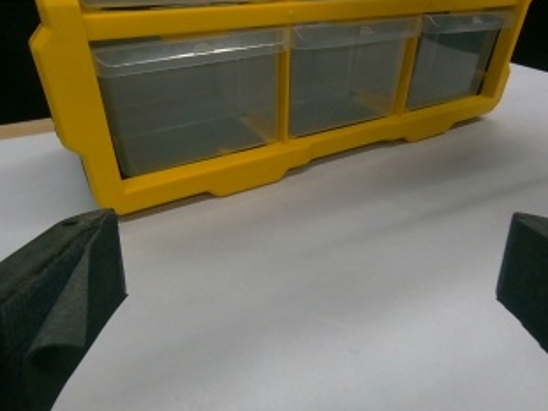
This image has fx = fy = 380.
[request] Find the depth of the spot at pixel 376,284.
(1) 118 mm
(2) 68 mm
(3) 358 mm
(4) 205 mm
[reply] (4)
[request] distance from camera to the spot at pixel 289,219?
(1) 508 mm
(2) 178 mm
(3) 358 mm
(4) 253 mm
[reply] (4)
[request] Can you measure the spot at pixel 296,67 to the spot at pixel 289,219?
(1) 68 mm
(2) 159 mm
(3) 104 mm
[reply] (3)
[request] how much deeper in the frame is the spot at pixel 543,112 than the spot at pixel 85,396
(1) 421 mm
(2) 254 mm
(3) 152 mm
[reply] (2)
[request] Estimate how far from the lens the spot at pixel 50,50 is.
(1) 92 mm
(2) 181 mm
[reply] (2)
[request] Could you tell me how far apart the spot at pixel 522,380 and the spot at pixel 50,50 really are?
(1) 141 mm
(2) 76 mm
(3) 260 mm
(4) 41 mm
[reply] (3)
